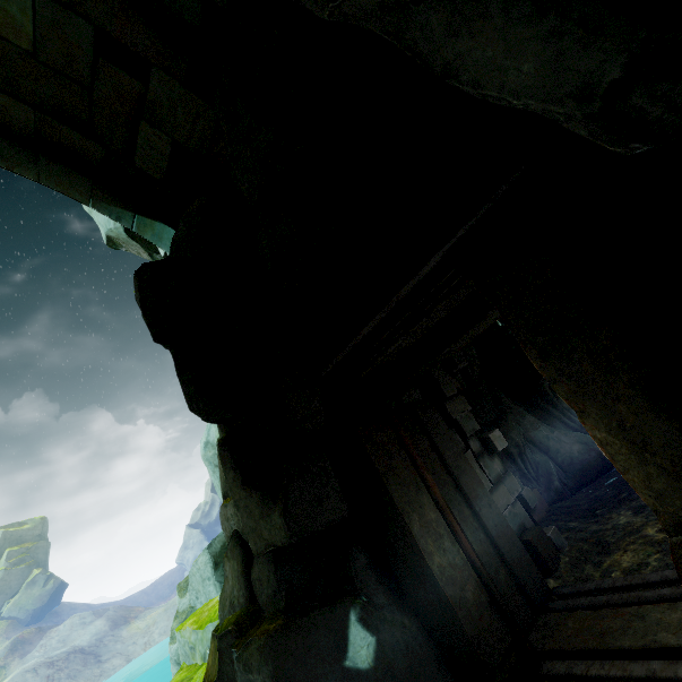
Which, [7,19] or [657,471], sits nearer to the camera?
[657,471]

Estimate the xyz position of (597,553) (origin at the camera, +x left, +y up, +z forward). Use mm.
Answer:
(-3578, -2963, 5006)

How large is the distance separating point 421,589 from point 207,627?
25.6 ft

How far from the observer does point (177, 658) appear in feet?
33.4

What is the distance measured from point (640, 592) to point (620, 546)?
1308 millimetres

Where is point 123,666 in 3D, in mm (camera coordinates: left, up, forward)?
(21232, -31866, 35862)

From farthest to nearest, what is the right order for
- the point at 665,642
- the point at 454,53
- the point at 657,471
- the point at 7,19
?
the point at 7,19 → the point at 665,642 → the point at 657,471 → the point at 454,53

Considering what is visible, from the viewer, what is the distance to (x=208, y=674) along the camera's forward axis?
5679 mm

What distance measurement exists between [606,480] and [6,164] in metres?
12.5

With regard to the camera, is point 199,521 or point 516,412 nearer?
point 516,412

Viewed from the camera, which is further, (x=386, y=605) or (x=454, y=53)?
(x=386, y=605)

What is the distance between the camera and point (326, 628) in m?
3.92

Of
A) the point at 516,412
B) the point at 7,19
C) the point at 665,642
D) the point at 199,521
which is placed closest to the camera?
the point at 665,642

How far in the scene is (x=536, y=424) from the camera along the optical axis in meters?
9.06

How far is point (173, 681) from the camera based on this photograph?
8673mm

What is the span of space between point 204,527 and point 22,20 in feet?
263

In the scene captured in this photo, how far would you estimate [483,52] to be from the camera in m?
1.50

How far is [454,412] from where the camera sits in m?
6.15

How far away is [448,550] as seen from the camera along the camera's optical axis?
12.9 feet

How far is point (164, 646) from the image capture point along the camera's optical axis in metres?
37.8

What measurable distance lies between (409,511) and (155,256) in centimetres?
817

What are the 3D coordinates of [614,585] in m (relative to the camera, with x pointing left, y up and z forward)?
(-3.15, -2.81, 4.13)

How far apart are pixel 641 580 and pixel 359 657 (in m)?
3.20
